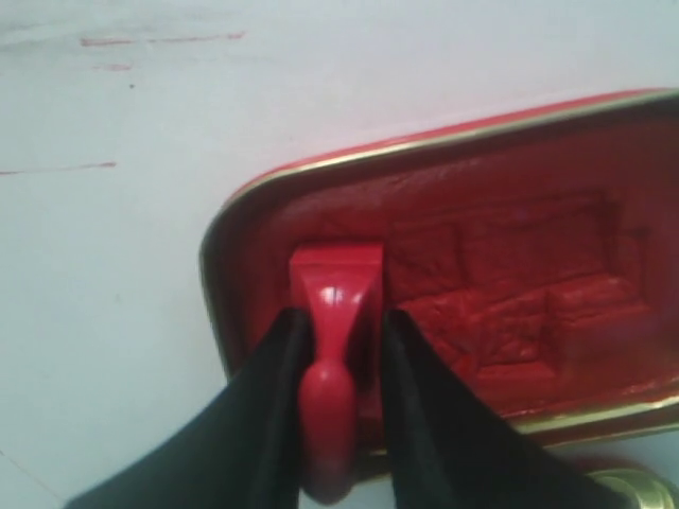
How far into the scene is the red ink tin at pixel 317,170, counting from the camera? In m, please. Roughly is fine. Tell me briefly. Answer: About 0.13 m.
Please estimate how far point 477,259 lies from the red ink tin at pixel 317,170. In m, please. Roughly is fine. Tell me briefly. Answer: My estimate is 0.05 m.
Estimate depth: point 139,278. In m, please. Roughly is fine. Tell me briefly. Answer: The camera is 0.15 m from point 139,278.
Checking: how far is point 585,224 from my camera right now? In m, please. Roughly is fine. Tell me briefly. Answer: It's 0.13 m away.
Camera-to-point 498,390 range? In m, please. Roughly is fine. Tell me briefly. Answer: Looks like 0.13 m.
point 83,354 further from lens than point 112,36 Answer: yes
